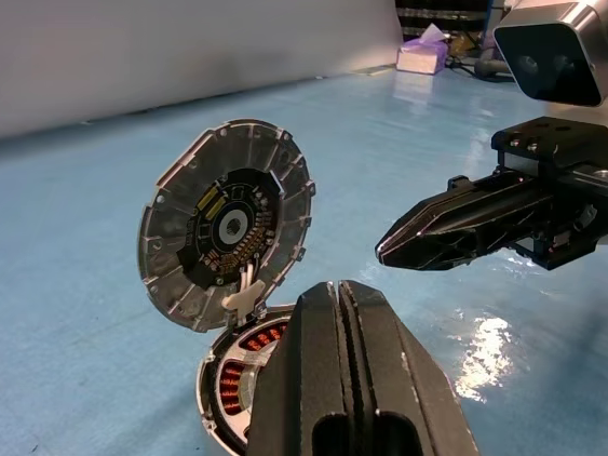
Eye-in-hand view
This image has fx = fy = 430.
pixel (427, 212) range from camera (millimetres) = 180
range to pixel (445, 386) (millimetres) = 67
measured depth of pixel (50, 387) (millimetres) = 195
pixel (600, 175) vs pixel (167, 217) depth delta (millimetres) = 27
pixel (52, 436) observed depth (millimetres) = 174
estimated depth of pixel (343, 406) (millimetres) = 63
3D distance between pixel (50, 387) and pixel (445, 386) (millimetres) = 198
